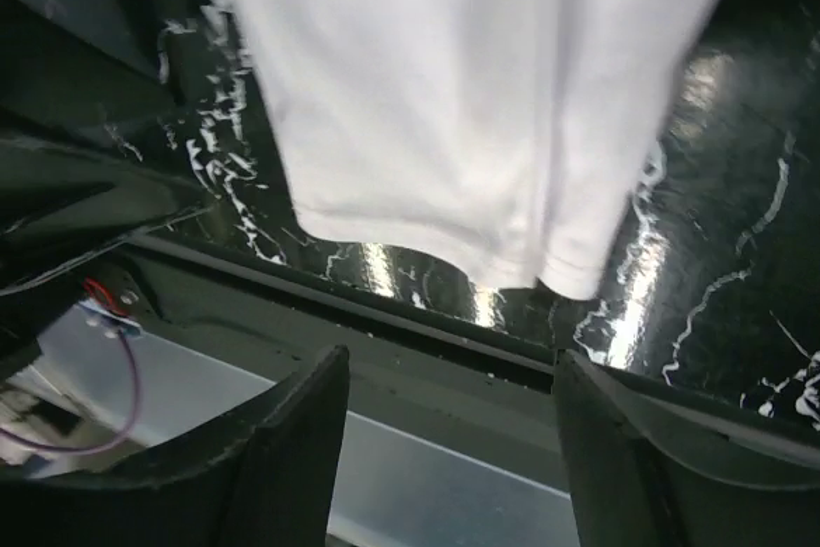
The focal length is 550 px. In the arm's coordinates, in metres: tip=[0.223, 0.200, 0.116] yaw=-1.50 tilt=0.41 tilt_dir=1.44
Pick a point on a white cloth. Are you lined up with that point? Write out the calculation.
White cloth: pixel (466, 96)
Where the gripper would land: (545, 175)
Error right in the picture ≈ -0.033 m
Error up in the picture ≈ 0.025 m
Picture right, in the arm's axes = (cos(yaw), sin(yaw)) = (cos(-1.50), sin(-1.50)) = (0.071, -0.997)
Picture up, in the arm's axes = (-sin(yaw), cos(yaw)) = (0.997, 0.071)
Move = error right * picture right + error up * picture up = -0.033 * (0.071, -0.997) + 0.025 * (0.997, 0.071) = (0.023, 0.035) m
Target = tip + move = (0.223, 0.200) + (0.023, 0.035) = (0.246, 0.235) m
Distance to move = sqrt(0.023^2 + 0.035^2) = 0.042 m
Lined up (within 0.02 m)? 0.042 >= 0.02, so no
